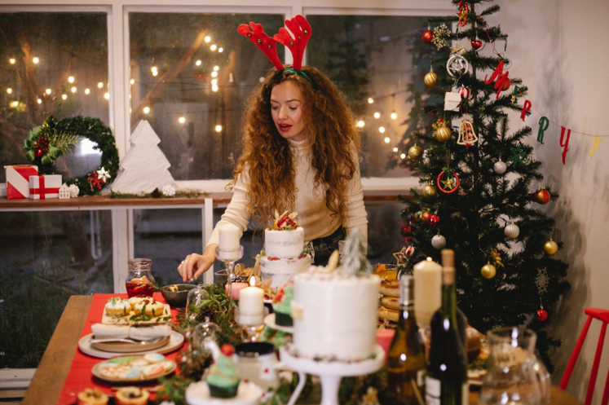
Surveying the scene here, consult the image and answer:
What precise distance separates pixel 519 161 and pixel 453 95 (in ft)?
1.45

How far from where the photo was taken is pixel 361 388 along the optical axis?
1.12 metres

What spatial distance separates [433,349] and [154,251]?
303cm

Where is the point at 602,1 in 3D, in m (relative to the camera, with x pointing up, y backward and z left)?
(0.92, -2.52, -1.36)

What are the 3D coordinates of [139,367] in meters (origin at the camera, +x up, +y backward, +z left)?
(-0.38, -1.29, 0.38)

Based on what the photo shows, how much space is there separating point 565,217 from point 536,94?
2.35 feet

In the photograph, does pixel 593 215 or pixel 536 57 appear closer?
pixel 593 215

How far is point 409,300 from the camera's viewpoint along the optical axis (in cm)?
116

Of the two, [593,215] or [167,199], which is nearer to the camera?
[593,215]

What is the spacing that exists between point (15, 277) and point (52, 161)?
2.85ft

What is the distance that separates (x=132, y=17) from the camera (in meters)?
3.68

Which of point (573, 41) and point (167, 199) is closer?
point (573, 41)

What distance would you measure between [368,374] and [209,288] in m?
0.80

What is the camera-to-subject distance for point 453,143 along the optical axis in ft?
8.84

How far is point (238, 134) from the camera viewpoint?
3754mm

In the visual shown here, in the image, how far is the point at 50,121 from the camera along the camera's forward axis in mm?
3445

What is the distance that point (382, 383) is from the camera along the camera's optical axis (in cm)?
116

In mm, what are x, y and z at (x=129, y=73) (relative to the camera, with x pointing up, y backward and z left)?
(857, -3674, 1166)

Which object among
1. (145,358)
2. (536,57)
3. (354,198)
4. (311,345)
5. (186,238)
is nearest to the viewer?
(311,345)

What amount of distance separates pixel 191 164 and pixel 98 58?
92 cm

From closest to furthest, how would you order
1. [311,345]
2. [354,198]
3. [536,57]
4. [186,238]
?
[311,345] < [354,198] < [536,57] < [186,238]

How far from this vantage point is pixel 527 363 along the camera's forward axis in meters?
1.04

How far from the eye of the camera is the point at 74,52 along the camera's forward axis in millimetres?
3654
